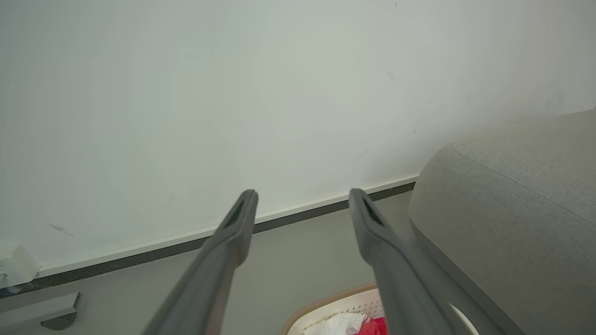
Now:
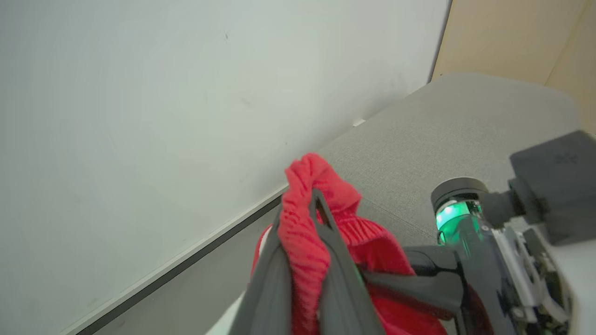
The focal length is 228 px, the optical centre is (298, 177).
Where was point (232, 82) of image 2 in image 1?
[385, 48]
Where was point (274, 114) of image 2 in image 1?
[412, 94]
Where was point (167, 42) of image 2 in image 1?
out of view
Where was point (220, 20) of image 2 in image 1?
out of view
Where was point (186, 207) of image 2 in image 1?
[305, 164]
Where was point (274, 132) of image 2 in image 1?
[406, 115]
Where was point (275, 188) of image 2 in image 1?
[387, 177]
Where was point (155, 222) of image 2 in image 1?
[277, 167]
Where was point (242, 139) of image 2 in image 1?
[374, 112]
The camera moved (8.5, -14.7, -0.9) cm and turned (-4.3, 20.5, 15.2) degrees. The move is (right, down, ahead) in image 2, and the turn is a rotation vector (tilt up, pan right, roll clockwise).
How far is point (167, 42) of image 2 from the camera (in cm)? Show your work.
Match in image 1: out of view, so can't triangulate
Depth ≈ 45.2 cm
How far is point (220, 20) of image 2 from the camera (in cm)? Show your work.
Match in image 1: out of view, so can't triangulate
Depth ≈ 50.0 cm
